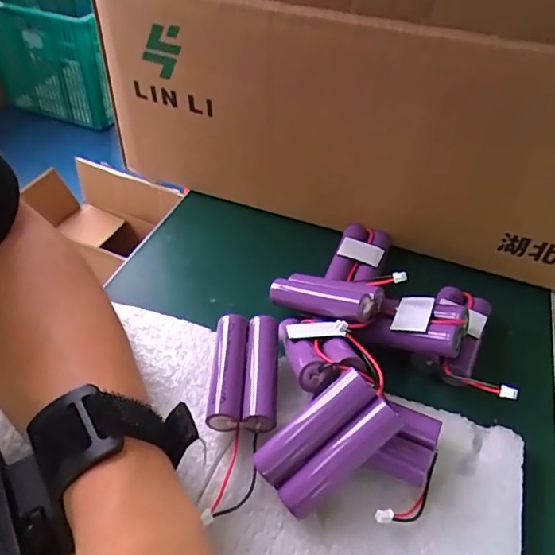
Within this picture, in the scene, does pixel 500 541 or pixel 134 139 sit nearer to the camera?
pixel 500 541

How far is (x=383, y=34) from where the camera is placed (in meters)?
0.284

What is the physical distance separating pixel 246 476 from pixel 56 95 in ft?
6.184

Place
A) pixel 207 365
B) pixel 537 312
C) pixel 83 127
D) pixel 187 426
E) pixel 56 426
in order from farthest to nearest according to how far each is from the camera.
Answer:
1. pixel 83 127
2. pixel 537 312
3. pixel 207 365
4. pixel 187 426
5. pixel 56 426

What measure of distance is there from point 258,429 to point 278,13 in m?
0.239

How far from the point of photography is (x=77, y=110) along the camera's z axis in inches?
70.48

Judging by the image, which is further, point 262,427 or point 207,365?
point 207,365

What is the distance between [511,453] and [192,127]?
30.3cm

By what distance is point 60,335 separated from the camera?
239mm

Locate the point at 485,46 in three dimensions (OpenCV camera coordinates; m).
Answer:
(0.115, -0.128, 0.277)

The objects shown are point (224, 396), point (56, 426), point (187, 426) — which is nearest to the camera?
point (56, 426)

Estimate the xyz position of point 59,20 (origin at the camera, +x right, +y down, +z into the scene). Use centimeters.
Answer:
(-70.8, -83.4, 162.1)

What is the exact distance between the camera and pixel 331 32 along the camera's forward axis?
291mm

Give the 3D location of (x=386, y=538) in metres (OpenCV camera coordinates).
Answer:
(0.050, 0.121, 0.231)

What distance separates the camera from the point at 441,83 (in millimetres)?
316

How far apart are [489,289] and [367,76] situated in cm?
17.7

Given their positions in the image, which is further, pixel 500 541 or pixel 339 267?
pixel 339 267

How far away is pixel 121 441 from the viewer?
195 mm

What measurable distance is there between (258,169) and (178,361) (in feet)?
0.794

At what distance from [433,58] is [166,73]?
184 mm

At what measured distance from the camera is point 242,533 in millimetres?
230

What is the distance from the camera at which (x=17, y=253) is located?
267 millimetres

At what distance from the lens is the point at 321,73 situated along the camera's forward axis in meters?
0.339
